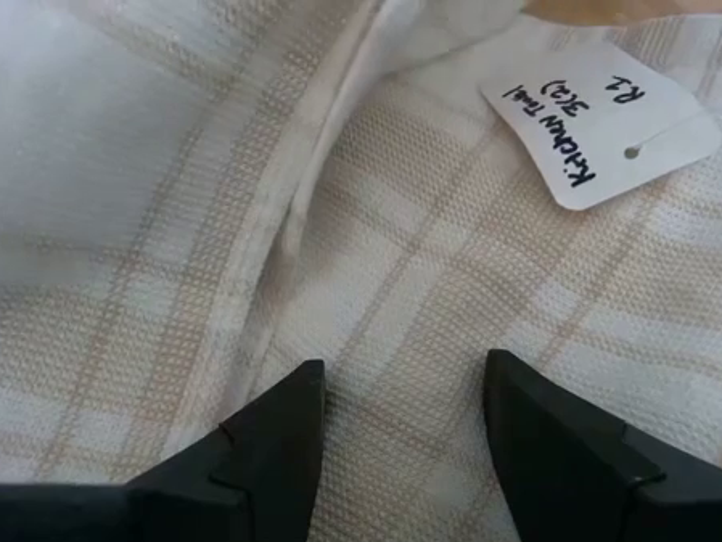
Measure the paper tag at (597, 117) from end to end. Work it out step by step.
Real size: about 3.6 cm
Endpoints: (534, 161), (661, 74)
Apparent size = sqrt((661 - 534)^2 + (161 - 74)^2) = 154 px
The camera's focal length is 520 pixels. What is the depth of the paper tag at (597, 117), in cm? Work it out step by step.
Depth = focal length * real size / apparent size = 520 * 3.6 / 154 = 12.2 cm
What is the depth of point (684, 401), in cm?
9.5
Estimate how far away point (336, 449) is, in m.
0.104
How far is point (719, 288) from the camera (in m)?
0.102
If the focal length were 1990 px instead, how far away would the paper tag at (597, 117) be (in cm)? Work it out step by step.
Depth = focal length * real size / apparent size = 1990 * 3.6 / 154 = 46.5 cm
